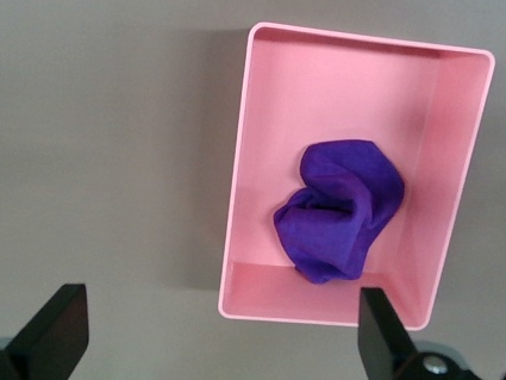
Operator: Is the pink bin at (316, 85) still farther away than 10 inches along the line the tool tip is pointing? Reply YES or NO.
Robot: YES
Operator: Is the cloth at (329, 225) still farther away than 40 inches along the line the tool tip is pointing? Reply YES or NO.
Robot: NO
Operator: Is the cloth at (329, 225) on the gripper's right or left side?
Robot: right
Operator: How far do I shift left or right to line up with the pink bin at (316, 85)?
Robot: right: 82 millimeters
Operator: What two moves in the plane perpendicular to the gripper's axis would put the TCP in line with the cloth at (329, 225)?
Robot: right: 96 millimeters, then down: 95 millimeters
